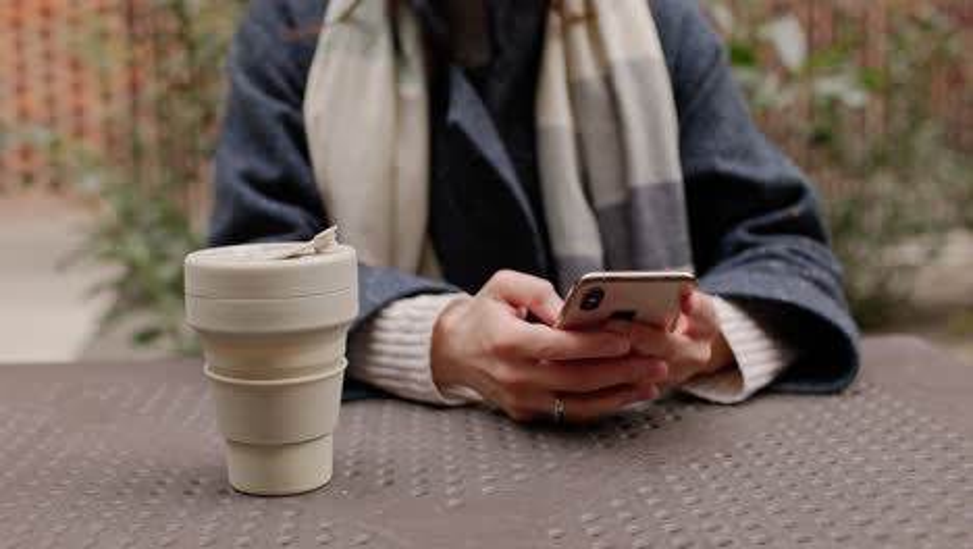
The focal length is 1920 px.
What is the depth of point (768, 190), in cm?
139.1
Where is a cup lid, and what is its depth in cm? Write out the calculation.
Location: (269, 271)
Edge pixels: (186, 275), (356, 269)
Span in pixels = √((356 − 186)² + (275 − 269)²) = 170 px
True span ≈ 8.6 cm
Distance = focal length × true span ÷ span in pixels = 1920 × 8.6 ÷ 170 = 97.1 cm
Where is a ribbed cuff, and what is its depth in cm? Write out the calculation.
Location: (404, 352)
Edge pixels: (381, 310), (439, 404)
Span in pixels = √((439 − 381)² + (404 − 310)²) = 110 px
True span ≈ 7.2 cm
Distance = focal length × true span ÷ span in pixels = 1920 × 7.2 ÷ 110 = 125.7 cm
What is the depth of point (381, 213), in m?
1.405
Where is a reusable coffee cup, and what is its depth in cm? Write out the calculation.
Location: (275, 354)
Edge pixels: (271, 244), (279, 493)
Span in pixels = √((279 − 271)² + (493 − 244)²) = 249 px
True span ≈ 13.0 cm
Distance = focal length × true span ÷ span in pixels = 1920 × 13.0 ÷ 249 = 100.2 cm
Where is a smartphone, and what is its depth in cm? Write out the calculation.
Location: (624, 298)
Edge pixels: (562, 310), (695, 283)
Span in pixels = √((695 − 562)² + (310 − 283)²) = 136 px
True span ≈ 7.7 cm
Distance = focal length × true span ÷ span in pixels = 1920 × 7.7 ÷ 136 = 108.7 cm
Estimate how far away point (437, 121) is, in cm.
144.0
